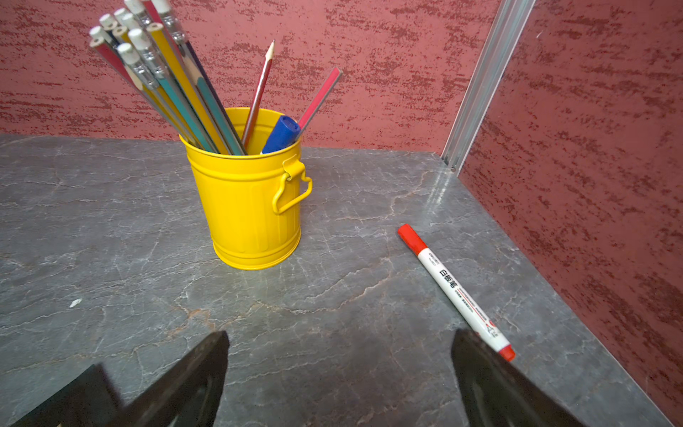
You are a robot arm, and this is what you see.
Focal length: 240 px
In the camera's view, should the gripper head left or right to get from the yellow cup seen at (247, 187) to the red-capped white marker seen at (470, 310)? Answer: right
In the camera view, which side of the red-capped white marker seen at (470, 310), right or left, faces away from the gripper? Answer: right
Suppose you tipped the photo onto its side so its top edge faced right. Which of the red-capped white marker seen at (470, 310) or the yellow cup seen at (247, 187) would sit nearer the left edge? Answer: the red-capped white marker
